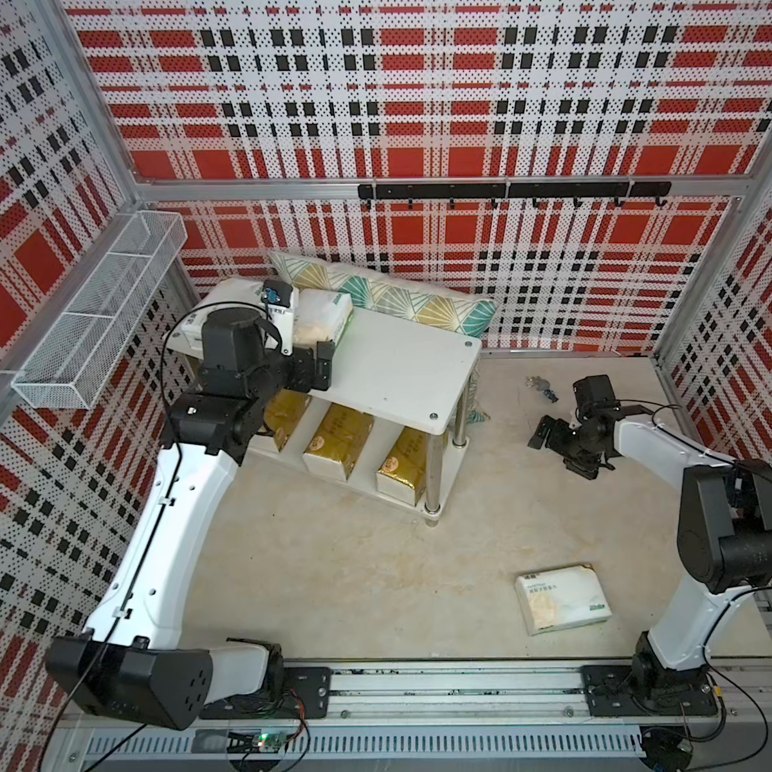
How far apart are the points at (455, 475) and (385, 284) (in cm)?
39.8
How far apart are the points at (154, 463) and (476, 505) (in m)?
0.69
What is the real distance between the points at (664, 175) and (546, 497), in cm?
68.0
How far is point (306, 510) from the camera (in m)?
0.96
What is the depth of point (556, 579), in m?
0.82
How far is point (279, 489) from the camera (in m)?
0.98
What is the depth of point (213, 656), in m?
0.53
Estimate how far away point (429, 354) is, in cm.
75.3
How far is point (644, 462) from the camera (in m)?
0.65
